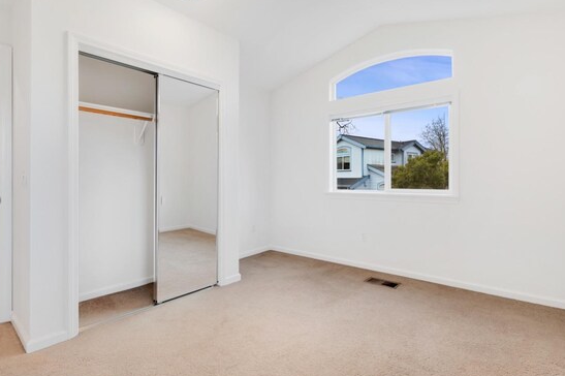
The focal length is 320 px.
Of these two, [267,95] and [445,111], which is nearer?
[445,111]

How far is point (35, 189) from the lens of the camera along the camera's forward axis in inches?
88.0

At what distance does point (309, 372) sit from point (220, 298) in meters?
1.42

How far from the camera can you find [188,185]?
10.6 ft

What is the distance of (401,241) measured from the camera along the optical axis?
3.74m

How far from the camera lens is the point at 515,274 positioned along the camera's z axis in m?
3.00

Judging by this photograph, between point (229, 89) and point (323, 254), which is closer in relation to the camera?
point (229, 89)

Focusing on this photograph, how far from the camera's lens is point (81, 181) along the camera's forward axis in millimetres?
2991

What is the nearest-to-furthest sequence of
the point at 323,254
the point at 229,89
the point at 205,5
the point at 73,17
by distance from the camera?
the point at 73,17
the point at 205,5
the point at 229,89
the point at 323,254

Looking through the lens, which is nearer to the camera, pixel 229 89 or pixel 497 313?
pixel 497 313

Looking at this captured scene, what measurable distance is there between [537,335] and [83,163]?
406 centimetres

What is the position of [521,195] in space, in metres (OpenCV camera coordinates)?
(2.30, 0.07, 2.94)

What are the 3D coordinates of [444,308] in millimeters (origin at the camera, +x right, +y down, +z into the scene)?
(1475, 1091, 2827)

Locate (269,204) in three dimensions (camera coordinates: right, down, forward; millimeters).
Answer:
(-207, 254, 5098)

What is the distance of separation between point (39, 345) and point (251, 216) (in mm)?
2898

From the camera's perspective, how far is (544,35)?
109 inches

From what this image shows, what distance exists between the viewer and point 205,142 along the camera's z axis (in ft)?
10.9

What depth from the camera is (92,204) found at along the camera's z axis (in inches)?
122

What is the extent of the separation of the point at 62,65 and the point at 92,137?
89cm

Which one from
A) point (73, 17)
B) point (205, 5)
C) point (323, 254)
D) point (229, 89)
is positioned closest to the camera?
point (73, 17)

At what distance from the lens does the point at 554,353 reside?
2.08 m

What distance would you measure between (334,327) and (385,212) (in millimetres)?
1802

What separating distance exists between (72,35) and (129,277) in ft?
7.44
